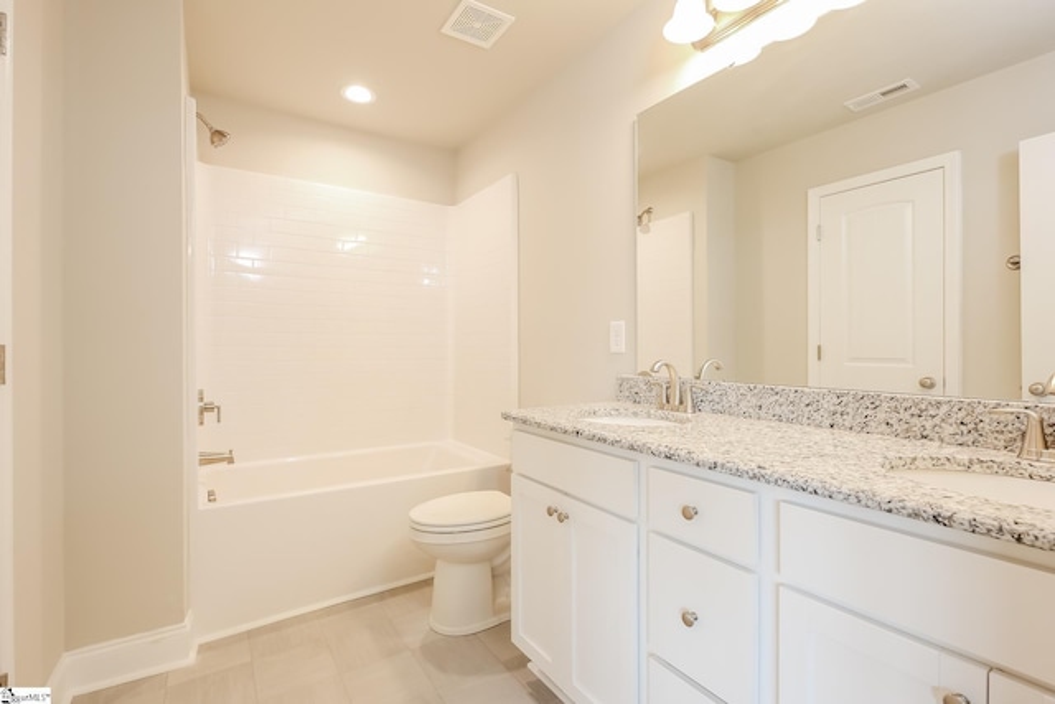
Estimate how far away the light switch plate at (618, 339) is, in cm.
199.7
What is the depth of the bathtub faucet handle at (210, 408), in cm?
224.2
